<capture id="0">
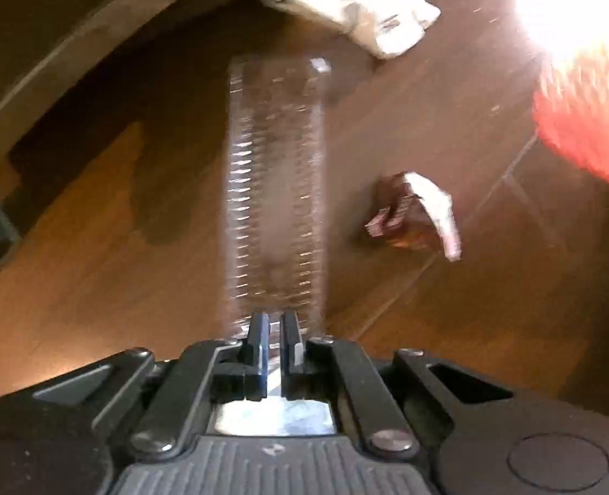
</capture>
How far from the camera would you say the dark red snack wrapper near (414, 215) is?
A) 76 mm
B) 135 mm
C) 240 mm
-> C)
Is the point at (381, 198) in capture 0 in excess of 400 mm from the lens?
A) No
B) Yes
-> A)
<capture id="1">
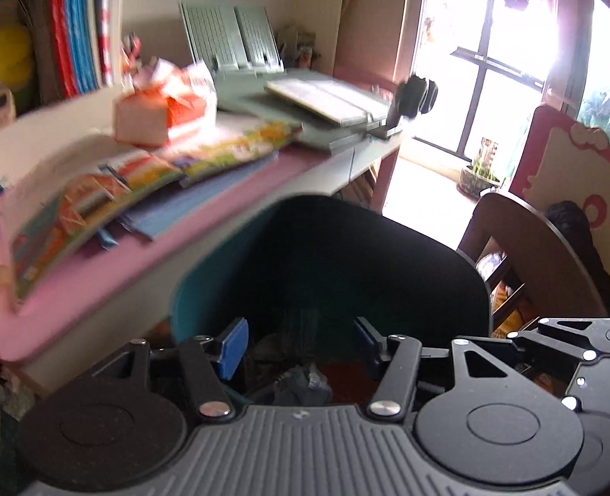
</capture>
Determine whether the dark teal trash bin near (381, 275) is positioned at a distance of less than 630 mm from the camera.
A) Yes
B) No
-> A)
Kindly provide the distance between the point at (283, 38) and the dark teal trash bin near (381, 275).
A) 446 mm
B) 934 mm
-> B)
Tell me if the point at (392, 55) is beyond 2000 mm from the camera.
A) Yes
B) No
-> B)
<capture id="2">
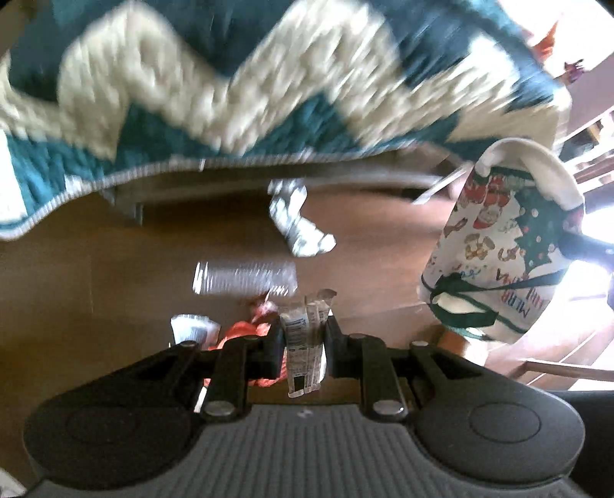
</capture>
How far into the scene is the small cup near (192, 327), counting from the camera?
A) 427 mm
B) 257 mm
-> A)
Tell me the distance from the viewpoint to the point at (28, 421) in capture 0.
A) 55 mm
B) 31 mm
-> A)
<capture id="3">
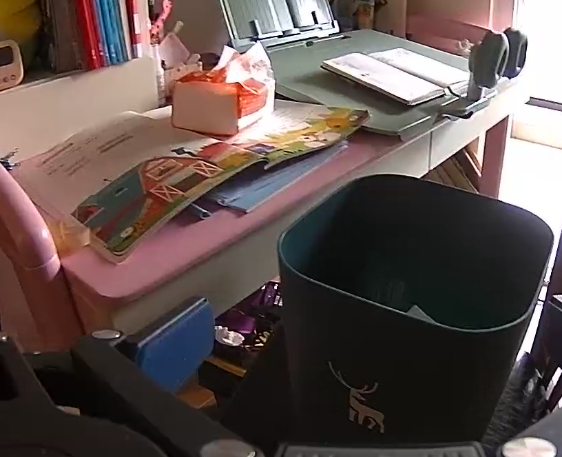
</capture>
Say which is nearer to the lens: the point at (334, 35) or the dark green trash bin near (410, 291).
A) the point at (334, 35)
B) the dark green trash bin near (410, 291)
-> B)
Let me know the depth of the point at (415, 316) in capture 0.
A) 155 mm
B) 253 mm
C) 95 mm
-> B)
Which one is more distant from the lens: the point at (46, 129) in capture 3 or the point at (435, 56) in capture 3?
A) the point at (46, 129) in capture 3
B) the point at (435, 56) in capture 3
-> B)
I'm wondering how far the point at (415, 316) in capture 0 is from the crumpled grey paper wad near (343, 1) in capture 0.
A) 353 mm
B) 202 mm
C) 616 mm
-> B)
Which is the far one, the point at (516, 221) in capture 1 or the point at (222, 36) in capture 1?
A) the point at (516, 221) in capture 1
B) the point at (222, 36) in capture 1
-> B)
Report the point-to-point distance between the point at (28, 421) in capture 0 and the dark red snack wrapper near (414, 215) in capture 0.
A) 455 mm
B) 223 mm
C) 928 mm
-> B)
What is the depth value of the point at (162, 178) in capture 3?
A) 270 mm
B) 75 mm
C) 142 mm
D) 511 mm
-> D)
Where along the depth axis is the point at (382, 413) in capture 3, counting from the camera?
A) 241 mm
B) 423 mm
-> B)
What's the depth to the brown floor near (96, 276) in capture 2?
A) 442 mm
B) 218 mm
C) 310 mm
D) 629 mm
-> A)
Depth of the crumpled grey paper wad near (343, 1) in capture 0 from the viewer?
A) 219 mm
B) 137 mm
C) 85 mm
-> A)
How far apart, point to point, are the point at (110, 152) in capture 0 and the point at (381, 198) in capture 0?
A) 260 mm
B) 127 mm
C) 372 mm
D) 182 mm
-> D)
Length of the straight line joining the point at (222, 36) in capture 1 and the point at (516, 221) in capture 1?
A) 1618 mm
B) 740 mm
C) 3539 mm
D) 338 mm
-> B)
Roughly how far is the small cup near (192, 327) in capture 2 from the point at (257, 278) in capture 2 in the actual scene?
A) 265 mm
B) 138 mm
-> B)
